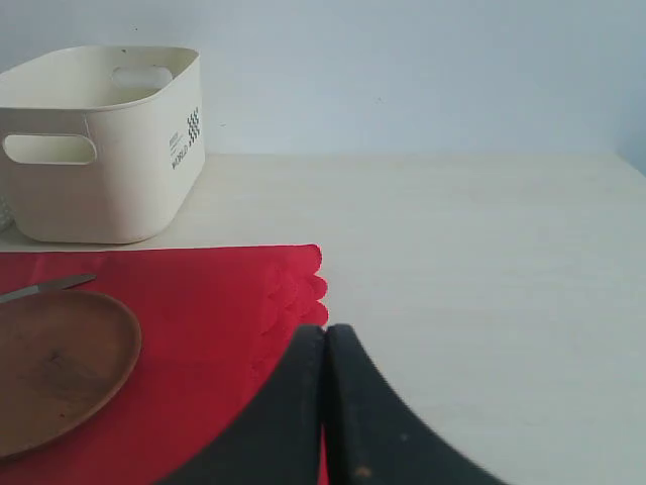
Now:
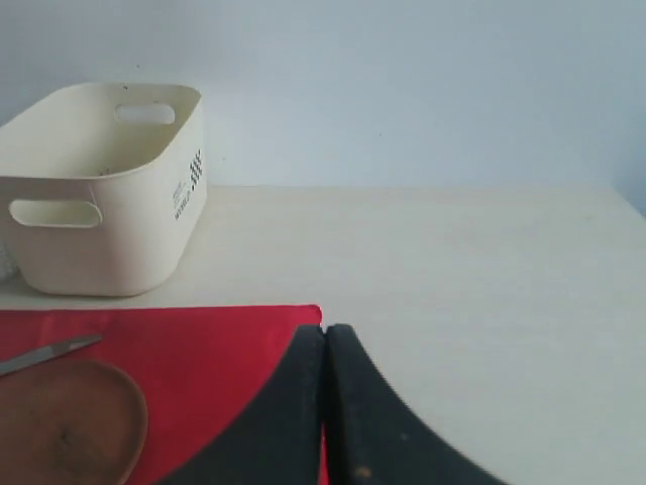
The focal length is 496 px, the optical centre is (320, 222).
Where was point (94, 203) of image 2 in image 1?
[88, 137]
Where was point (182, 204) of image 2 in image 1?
[179, 155]
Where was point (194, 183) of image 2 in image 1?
[191, 139]
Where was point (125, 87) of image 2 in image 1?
[123, 49]
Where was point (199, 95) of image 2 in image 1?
[196, 53]
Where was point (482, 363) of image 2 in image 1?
[485, 297]
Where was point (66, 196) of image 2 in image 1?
[60, 128]
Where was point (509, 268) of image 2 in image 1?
[510, 219]
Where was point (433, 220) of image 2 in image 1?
[432, 180]
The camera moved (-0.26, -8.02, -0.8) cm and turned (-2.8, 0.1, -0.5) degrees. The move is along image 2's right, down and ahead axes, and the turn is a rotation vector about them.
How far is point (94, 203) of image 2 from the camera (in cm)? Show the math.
Match in image 1: (88, 137)
Lens distortion: small
Corrected for the turn = (88, 137) rotated by (2.8, -0.1, 0.5) degrees = (86, 110)
Shift in y = 110 - 203 = -93 px
Pixels from centre = 110 - 222 = -112 px
Depth = (focal length · move down - pixels from centre · move ahead) / shift = (496 · (-8.02) - (-112) · (-0.8)) / (-93) = (-3977.92 - 89.6) / (-93) = -4067.52 / (-93) = 43.7 cm
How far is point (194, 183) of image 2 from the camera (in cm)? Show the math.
Match in image 1: (191, 139)
Lens distortion: small
Corrected for the turn = (191, 139) rotated by (2.8, -0.1, 0.5) degrees = (190, 113)
Shift in y = 113 - 183 = -70 px
Pixels from centre = 113 - 222 = -109 px
Depth = (focal length · move down - pixels from centre · move ahead) / shift = (496 · (-8.02) - (-109) · (-0.8)) / (-70) = (-3977.92 - 87.2) / (-70) = -4065.12 / (-70) = 58.1 cm
